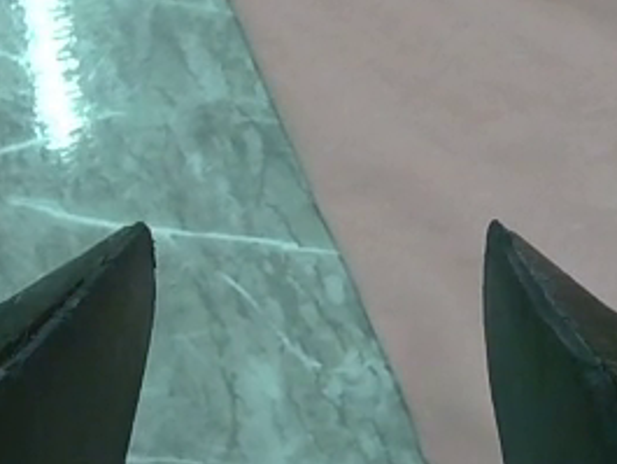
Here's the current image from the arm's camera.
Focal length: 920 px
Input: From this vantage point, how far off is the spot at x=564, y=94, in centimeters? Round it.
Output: 31 centimeters
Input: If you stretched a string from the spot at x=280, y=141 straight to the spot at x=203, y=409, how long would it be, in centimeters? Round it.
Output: 9 centimeters
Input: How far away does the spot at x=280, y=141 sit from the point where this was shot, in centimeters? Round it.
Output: 31 centimeters
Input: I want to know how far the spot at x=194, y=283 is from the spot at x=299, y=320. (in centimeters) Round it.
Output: 4 centimeters
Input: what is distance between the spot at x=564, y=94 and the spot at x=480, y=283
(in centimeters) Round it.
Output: 7 centimeters
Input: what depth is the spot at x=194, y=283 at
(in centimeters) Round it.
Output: 32 centimeters
